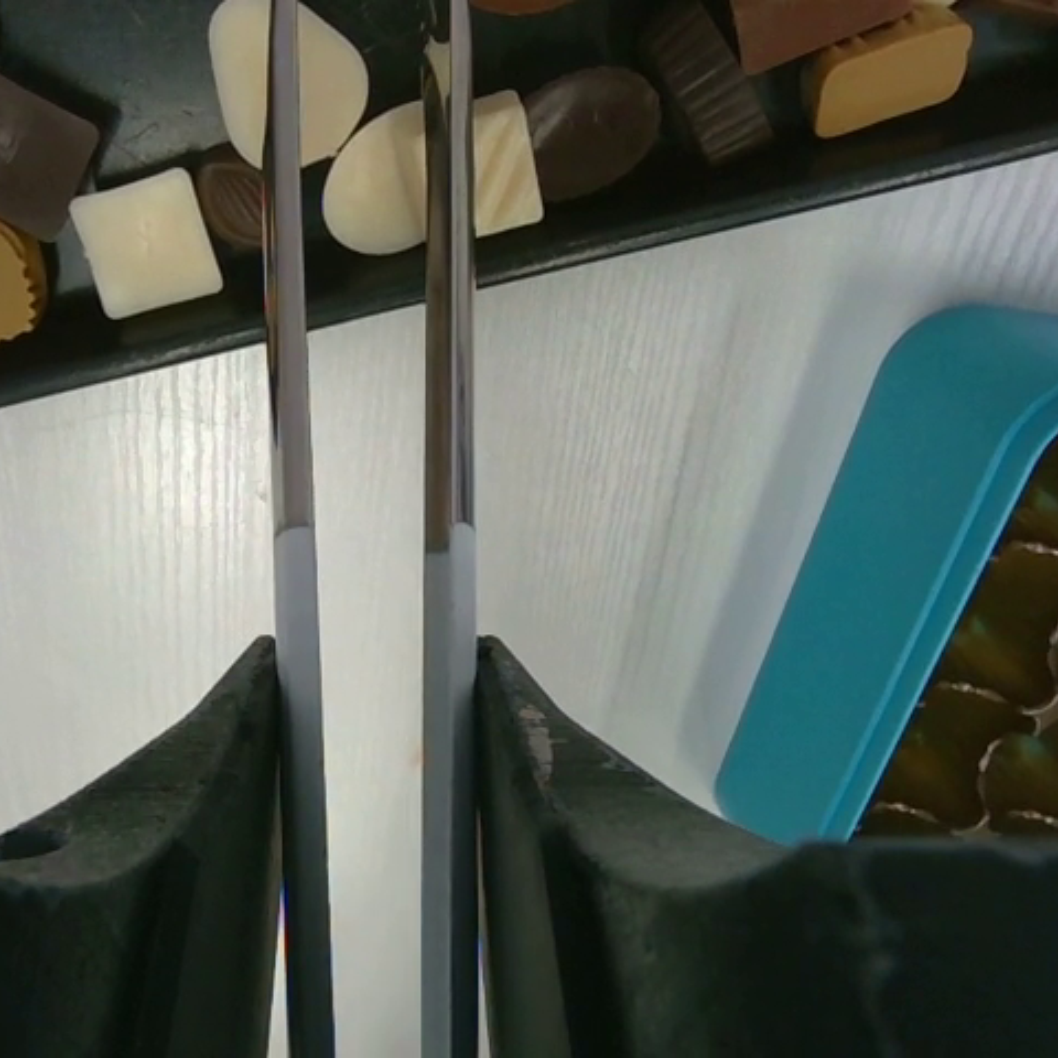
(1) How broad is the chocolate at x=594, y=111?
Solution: about 2.8 centimeters
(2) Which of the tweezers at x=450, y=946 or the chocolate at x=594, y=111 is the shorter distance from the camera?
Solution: the tweezers
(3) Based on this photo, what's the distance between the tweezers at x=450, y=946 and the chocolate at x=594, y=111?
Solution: about 16.6 centimeters
